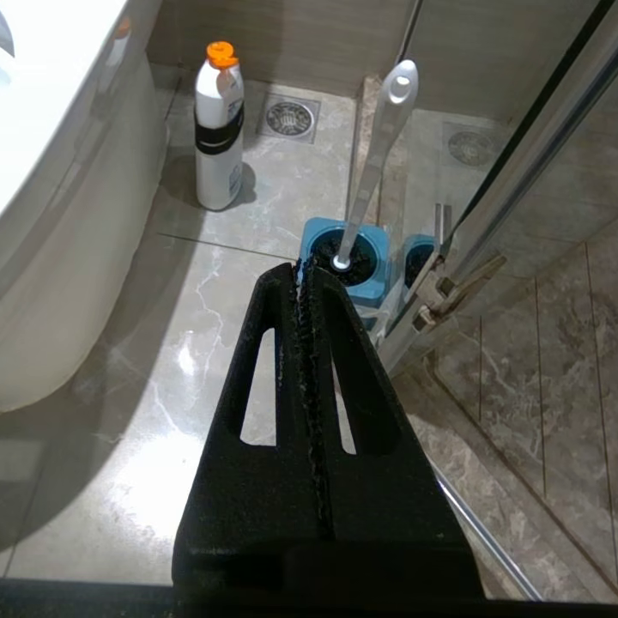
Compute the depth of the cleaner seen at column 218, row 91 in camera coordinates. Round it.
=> 26in
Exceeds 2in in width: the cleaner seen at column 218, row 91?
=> yes
